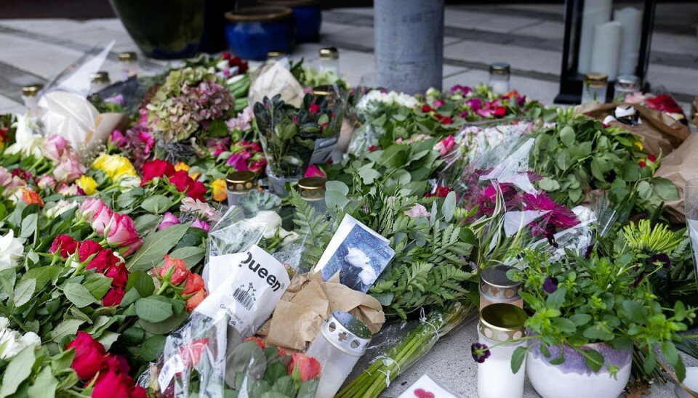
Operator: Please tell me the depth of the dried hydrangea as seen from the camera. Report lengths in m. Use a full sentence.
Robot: The dried hydrangea has a depth from the camera of 2.10 m.
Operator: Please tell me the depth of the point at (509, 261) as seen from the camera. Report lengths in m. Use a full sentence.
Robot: The point at (509, 261) has a depth from the camera of 1.64 m.
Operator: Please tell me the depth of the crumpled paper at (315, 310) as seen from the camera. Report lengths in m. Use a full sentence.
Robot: The crumpled paper at (315, 310) has a depth from the camera of 1.58 m.
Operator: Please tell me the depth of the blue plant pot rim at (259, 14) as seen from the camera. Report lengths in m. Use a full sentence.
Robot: The blue plant pot rim at (259, 14) has a depth from the camera of 3.50 m.
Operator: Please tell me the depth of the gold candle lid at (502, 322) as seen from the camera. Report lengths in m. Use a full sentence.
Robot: The gold candle lid at (502, 322) has a depth from the camera of 1.54 m.
